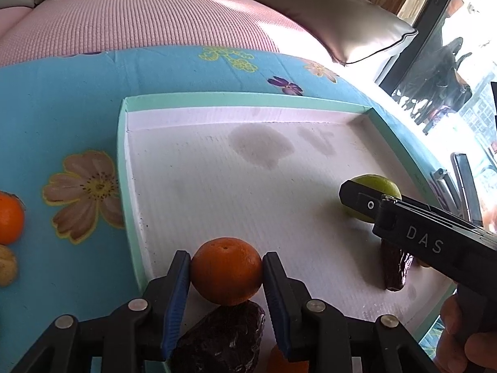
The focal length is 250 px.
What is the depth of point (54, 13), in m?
0.307
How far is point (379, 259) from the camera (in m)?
0.174
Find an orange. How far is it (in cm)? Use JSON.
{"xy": [226, 274], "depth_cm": 10.7}
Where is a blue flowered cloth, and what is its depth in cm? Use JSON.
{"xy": [15, 133], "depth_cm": 15.5}
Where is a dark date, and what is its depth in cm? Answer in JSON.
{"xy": [219, 351], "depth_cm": 8.9}
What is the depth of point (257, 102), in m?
0.209
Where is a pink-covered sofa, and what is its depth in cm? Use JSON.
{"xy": [137, 22], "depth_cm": 31.3}
